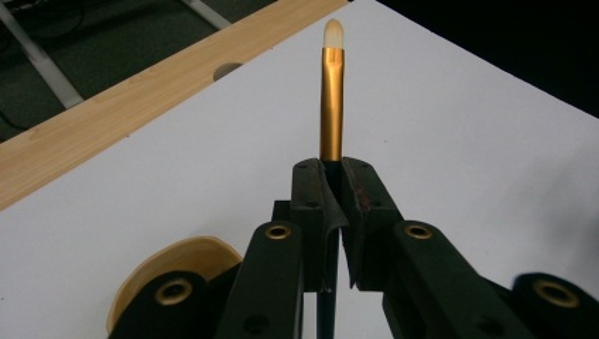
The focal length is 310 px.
1. How far away does the surface at (407, 50) sit from the point where this was shot, in cm?
40.4 centimeters
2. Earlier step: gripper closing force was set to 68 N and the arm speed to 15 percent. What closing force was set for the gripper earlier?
The gripper's closing force was set to 68 N.
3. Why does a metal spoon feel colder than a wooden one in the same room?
Metal conducts heat away from your hand faster than wood does, so it feels colder even at the same temperature.
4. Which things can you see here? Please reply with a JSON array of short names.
["paintbrush", "black gripper", "tan round-edged object", "white surface", "wooden edge"]
5. depth of the small brush seen at (331, 99)
Measure in cm.
11.8 centimeters
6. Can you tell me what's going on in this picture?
A black gripper holds a paintbrush with pale bristles and a gold-coloured collar upright above a white surface, with a tan, round-edged object partly hidden behind the gripper.
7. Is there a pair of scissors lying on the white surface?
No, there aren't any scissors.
8. I'd like the distance from the camera to the point seen at (181, 256). Measure in cm.
18.8 centimeters
